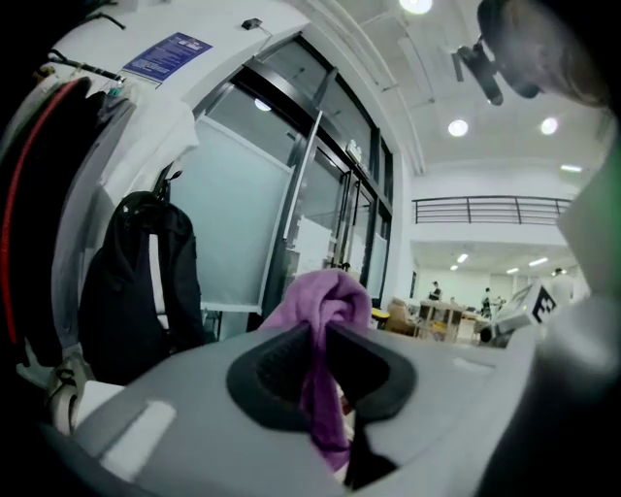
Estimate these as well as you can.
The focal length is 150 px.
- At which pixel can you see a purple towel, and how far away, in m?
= (324, 300), 0.1m
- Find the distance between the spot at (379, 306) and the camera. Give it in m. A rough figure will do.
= 2.9
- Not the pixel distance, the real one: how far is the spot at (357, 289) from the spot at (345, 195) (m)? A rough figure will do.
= 1.9
